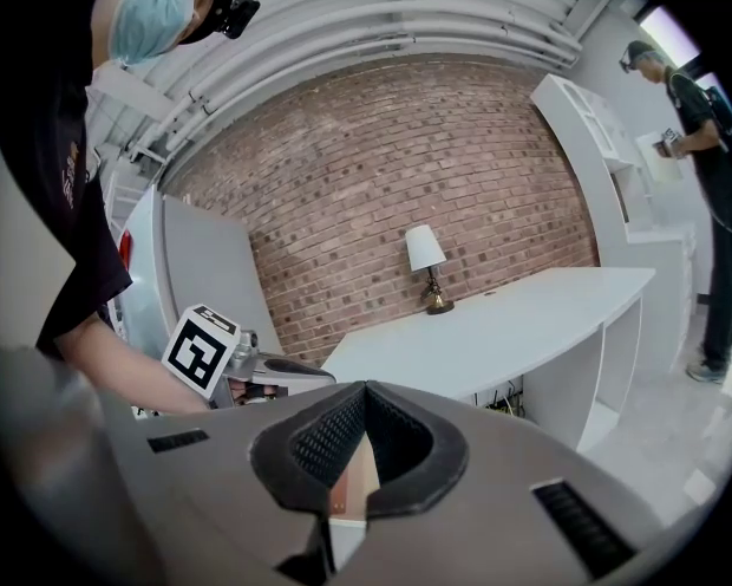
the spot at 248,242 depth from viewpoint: 88.4 cm.
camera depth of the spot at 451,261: 85.9 cm.
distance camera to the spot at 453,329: 56.8 cm.
